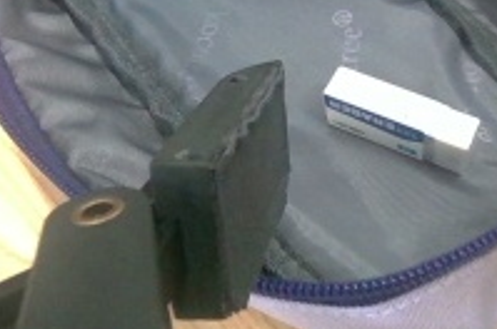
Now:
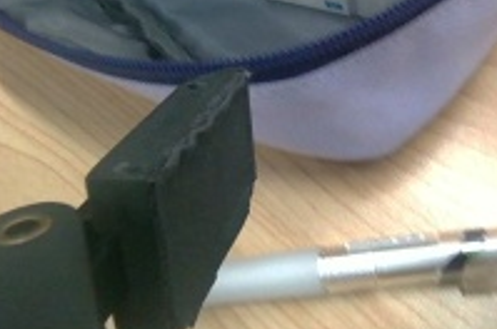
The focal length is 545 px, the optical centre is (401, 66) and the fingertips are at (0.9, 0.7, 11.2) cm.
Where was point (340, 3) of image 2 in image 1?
[414, 149]
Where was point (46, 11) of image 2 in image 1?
[92, 135]
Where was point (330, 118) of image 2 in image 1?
out of view
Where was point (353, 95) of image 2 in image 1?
[429, 317]
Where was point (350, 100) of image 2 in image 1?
[424, 321]
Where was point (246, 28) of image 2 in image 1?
[305, 166]
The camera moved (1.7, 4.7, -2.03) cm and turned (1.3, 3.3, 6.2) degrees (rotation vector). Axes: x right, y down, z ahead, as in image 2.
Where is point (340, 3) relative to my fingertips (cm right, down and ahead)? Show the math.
In image 1: (414, 149)
Lens distortion: small
Corrected for the turn = (414, 149) rotated by (-1.3, -3.3, -6.2) degrees = (392, 161)
Disparity in y = 161 - 3 = 158 px
Pixels from centre = 161 - 66 = 95 px
Depth = (focal length · move down - pixels from centre · move ahead) / disparity = (545 · 4.7 - 95 · (-2.03)) / 158 = (2561.5 - (-192.85)) / 158 = 2754.35 / 158 = 17.4 cm
Right of the camera = (x - centre x) · depth / focal length = (340 - 401) · 17.4 / 545 = -1.9 cm
Down from the camera = (y - centre y) · depth / focal length = (3 - 66) · 17.4 / 545 = -2.0 cm
Offset = (right, down, depth) - fingertips = (-1.9, -2.0, 17.4) - (0.9, 0.7, 11.2) = (-2.8, -2.7, 6.2) cm
Between the fingers? no
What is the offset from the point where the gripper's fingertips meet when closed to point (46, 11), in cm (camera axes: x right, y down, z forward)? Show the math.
In image 1: (92, 135)
Lens distortion: small
Corrected for the turn = (92, 135) rotated by (-1.3, -3.3, -6.2) degrees = (58, 186)
Disparity in y = 186 - 11 = 175 px
Pixels from centre = 186 - 66 = 120 px
Depth = (focal length · move down - pixels from centre · move ahead) / disparity = (545 · 4.7 - 120 · (-2.03)) / 175 = (2561.5 - (-243.6)) / 175 = 2805.1 / 175 = 16.0 cm
Right of the camera = (x - centre x) · depth / focal length = (46 - 401) · 16.0 / 545 = -10.4 cm
Down from the camera = (y - centre y) · depth / focal length = (11 - 66) · 16.0 / 545 = -1.6 cm
Offset = (right, down, depth) - fingertips = (-10.4, -1.6, 16.0) - (0.9, 0.7, 11.2) = (-11.3, -2.3, 4.8) cm
Between the fingers? no
